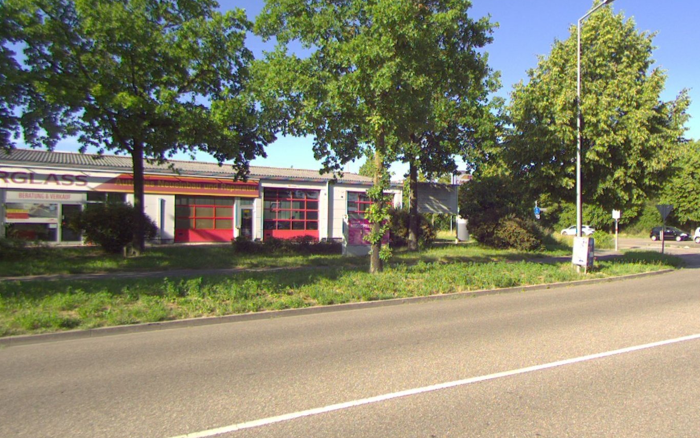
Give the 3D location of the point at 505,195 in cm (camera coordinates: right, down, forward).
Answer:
(1018, -151, 3236)

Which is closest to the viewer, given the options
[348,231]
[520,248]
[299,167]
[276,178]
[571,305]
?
[571,305]

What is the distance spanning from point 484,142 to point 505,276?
9870mm

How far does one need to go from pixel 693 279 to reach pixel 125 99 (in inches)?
688

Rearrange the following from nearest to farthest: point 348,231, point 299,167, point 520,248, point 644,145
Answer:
1. point 644,145
2. point 348,231
3. point 520,248
4. point 299,167

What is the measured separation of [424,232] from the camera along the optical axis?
24.7 m

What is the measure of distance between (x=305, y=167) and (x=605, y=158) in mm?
27392

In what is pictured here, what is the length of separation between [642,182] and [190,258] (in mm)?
16280

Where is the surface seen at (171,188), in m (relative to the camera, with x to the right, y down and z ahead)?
(-10.15, -1.66, 29.98)

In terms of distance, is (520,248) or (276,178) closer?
(520,248)

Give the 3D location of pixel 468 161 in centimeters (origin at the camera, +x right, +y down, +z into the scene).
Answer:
(591, -274, 2483)

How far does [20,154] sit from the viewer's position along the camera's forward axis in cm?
2765

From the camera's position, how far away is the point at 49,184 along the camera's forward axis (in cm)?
2723

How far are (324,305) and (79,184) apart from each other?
73.7 ft

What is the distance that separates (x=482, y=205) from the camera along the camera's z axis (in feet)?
107

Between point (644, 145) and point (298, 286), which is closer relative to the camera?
point (298, 286)

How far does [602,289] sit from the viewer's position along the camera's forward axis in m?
12.4

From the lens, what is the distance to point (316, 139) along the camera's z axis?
1441cm

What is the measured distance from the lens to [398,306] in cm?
1057

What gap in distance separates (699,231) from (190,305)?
163 feet

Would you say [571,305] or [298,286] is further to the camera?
[298,286]

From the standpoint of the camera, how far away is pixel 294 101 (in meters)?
13.8

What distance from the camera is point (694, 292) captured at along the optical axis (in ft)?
37.6
